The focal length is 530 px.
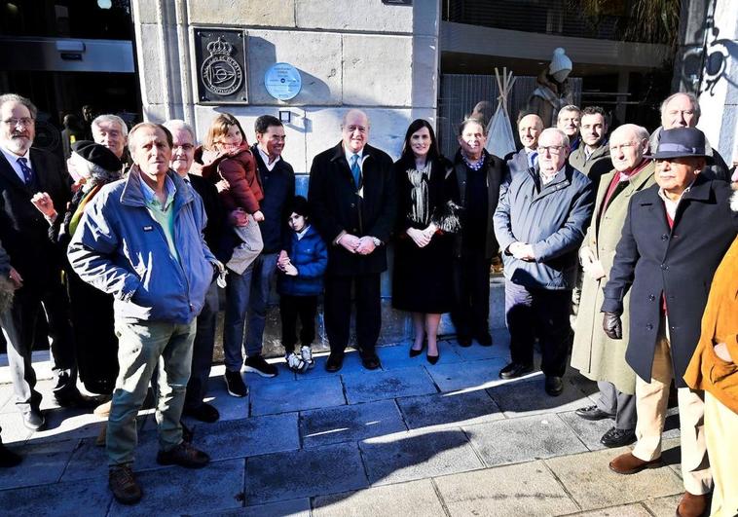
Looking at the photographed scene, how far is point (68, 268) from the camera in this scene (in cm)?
353

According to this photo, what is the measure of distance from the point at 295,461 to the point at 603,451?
196 centimetres

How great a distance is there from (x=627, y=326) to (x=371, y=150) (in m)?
2.38

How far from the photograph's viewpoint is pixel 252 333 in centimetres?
448

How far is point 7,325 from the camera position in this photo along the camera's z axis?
11.8 feet

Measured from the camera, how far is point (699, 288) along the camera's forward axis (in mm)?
2721

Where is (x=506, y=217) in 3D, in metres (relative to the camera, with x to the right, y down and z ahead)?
(1.13, -0.34, 4.31)

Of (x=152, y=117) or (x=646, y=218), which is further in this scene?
(x=152, y=117)

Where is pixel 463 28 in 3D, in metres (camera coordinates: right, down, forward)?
(1.33, -3.22, 7.38)

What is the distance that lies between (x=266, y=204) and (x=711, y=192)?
297 cm

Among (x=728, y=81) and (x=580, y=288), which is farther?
(x=728, y=81)

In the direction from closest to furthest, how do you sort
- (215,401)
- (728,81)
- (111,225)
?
1. (111,225)
2. (215,401)
3. (728,81)

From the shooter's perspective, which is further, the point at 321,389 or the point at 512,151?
the point at 512,151

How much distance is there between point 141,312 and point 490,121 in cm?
457

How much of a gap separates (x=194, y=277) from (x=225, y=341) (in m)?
1.32

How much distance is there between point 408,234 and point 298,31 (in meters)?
2.01

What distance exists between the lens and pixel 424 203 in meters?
4.46

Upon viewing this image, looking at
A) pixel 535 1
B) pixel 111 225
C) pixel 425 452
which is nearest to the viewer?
pixel 111 225

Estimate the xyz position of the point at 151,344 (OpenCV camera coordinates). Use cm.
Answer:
(-121, 47, 291)

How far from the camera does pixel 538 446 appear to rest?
11.2ft

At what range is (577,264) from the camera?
4.21m

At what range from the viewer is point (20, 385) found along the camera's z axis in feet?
12.2

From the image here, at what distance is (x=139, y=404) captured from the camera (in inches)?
118
